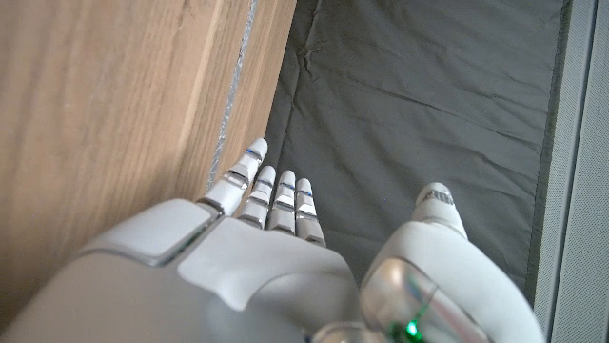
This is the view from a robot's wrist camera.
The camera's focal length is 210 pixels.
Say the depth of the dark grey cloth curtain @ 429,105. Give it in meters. 0.601 m
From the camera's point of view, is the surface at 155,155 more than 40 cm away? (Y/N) N
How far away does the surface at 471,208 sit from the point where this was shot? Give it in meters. 0.591 m
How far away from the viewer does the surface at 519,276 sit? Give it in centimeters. 58.9 cm
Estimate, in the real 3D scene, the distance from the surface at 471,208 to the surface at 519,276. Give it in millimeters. 219 mm
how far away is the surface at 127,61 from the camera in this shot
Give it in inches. 4.6 in
